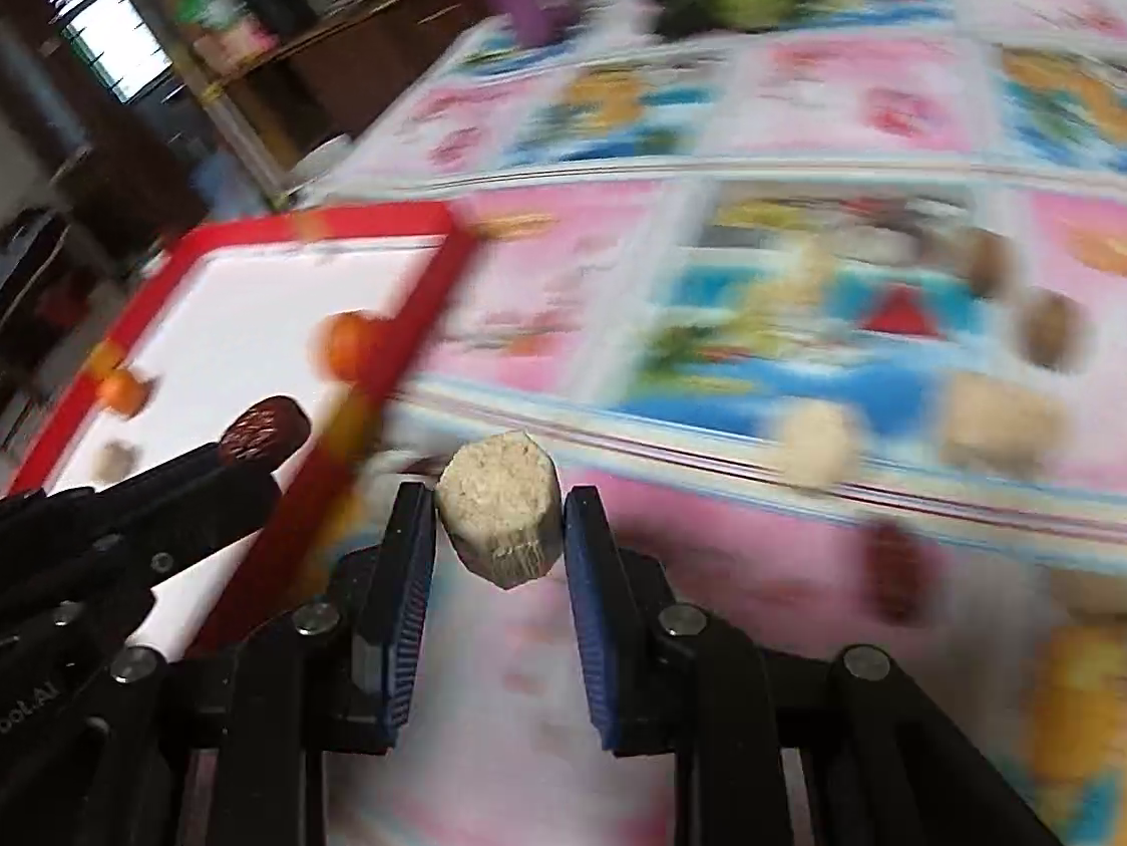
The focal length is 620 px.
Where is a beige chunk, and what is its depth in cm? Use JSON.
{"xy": [496, 494], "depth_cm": 11.5}
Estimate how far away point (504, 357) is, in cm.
24.3
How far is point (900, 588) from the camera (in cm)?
12.0
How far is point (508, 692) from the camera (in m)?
0.149
